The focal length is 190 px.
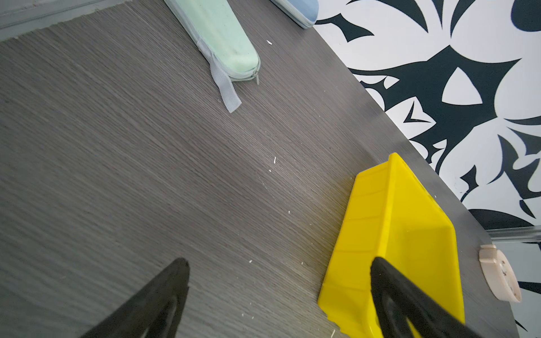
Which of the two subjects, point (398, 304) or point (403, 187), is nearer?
point (398, 304)

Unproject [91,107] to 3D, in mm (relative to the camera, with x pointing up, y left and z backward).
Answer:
(47, 162, -167)

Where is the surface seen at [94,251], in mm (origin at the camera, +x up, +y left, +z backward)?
(-60, 132, -138)

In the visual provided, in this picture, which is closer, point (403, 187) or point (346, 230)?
point (346, 230)

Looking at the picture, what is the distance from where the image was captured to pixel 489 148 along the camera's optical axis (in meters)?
0.555

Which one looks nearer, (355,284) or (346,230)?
(355,284)

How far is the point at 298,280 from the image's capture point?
8.65 inches

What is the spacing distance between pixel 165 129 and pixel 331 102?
32.1 centimetres

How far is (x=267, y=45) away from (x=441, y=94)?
19.31 inches

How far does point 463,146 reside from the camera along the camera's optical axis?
0.575 m

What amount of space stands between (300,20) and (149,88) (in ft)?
1.177

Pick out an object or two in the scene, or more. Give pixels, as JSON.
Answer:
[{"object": "bin", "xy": [389, 233]}]

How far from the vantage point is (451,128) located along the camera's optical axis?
55.4 centimetres

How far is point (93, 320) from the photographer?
127mm

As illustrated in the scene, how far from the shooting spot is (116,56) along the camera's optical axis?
192 millimetres

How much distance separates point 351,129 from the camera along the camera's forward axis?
1.331ft

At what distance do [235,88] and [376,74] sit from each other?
1.471 feet

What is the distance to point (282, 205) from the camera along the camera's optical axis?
241mm
